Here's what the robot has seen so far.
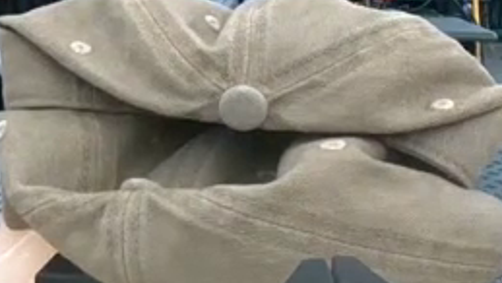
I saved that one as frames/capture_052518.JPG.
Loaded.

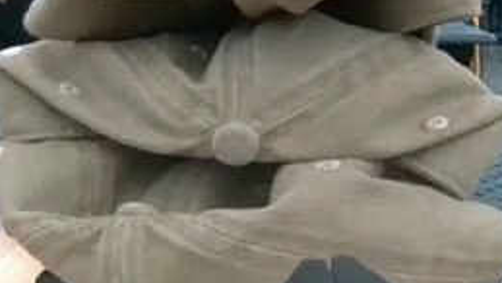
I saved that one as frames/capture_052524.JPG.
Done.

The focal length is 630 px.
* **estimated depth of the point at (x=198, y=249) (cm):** 18.9
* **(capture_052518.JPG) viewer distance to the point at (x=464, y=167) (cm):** 22.8
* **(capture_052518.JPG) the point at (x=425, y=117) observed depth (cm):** 22.3
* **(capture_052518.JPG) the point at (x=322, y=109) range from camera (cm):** 22.7
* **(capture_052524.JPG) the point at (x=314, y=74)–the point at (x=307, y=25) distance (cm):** 2.1
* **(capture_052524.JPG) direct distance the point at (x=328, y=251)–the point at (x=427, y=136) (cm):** 5.6
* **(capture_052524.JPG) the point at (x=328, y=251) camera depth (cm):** 18.9
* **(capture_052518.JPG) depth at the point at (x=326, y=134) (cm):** 23.1
